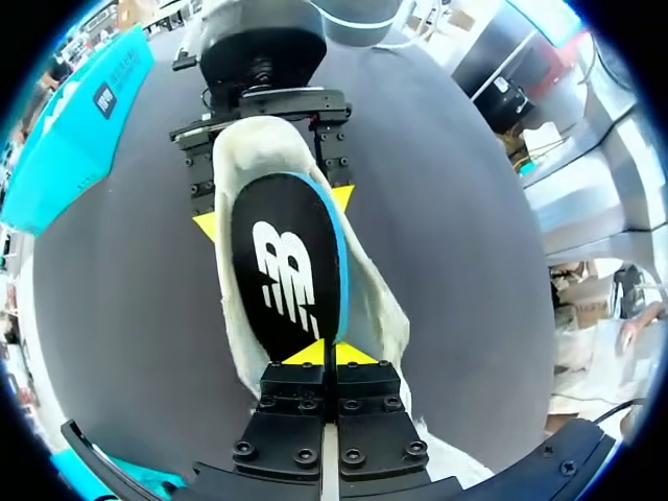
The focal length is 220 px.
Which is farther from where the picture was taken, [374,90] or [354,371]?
[374,90]

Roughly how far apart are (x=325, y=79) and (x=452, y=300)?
33.5 centimetres

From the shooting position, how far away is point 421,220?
0.723ft

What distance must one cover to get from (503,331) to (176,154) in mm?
464

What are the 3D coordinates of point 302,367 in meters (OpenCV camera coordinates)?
(-0.013, 0.047, 0.085)

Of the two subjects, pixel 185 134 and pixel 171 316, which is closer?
pixel 185 134

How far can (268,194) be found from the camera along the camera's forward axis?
4.60 inches

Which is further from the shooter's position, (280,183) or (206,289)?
(206,289)

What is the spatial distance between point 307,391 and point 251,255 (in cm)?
8.1

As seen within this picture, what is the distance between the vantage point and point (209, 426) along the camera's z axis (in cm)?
14.5

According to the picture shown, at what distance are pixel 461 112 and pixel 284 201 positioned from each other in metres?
0.388

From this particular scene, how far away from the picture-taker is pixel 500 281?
0.227 meters

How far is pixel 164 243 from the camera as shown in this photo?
17.3 cm

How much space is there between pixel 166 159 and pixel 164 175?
0.025 meters

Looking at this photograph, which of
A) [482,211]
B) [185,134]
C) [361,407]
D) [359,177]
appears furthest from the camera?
[482,211]

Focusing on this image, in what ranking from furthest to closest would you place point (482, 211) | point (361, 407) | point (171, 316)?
point (482, 211) > point (171, 316) > point (361, 407)

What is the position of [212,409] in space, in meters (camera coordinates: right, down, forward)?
(-0.114, 0.147, 0.150)

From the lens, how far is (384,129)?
23.9 centimetres

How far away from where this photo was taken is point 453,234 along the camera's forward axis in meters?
0.225

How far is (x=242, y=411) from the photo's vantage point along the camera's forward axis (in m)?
0.156

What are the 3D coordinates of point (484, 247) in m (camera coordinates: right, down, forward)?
(0.193, -0.010, 0.231)

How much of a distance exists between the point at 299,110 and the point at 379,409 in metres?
0.169

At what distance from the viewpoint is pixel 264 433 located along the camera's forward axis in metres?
0.051
